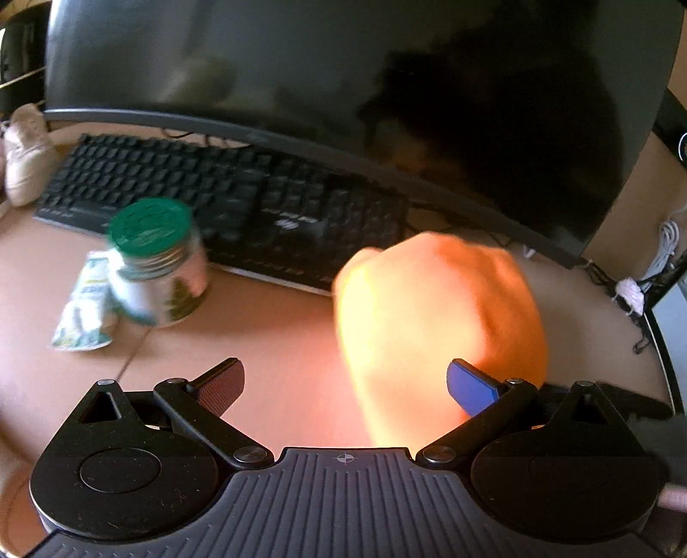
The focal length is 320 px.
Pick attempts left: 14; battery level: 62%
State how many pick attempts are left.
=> 14 pick attempts
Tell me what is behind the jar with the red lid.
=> The jar's lid is green; a black keyboard is behind it.
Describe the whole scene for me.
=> A desk holds a large dark monitor with a black keyboard in front of it. A jar and a small packet sit on the left, and a bright orange object rests near the middle. The black gripper reaches in from the bottom of the view, with cables visible on the right.
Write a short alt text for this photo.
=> A black gripper reaches over a desk with a keyboard, a monitor, a jar and a bright orange object.
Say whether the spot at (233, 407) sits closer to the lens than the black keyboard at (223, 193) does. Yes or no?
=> Yes.
